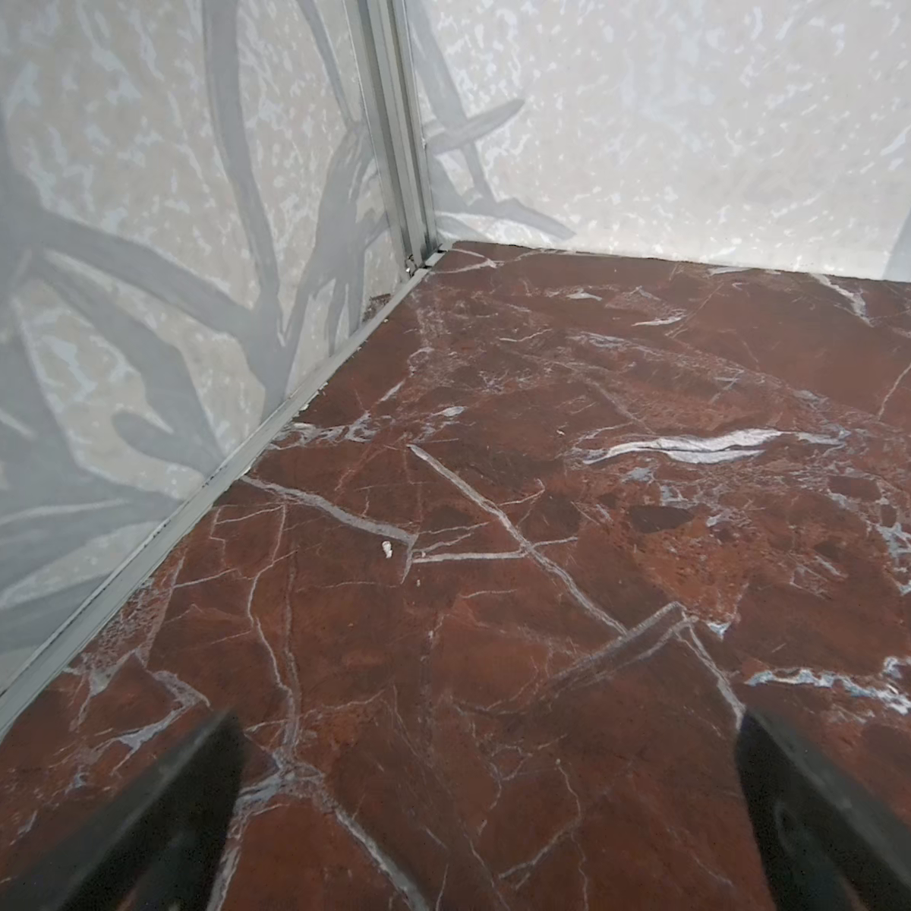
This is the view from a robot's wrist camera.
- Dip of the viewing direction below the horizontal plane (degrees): 44
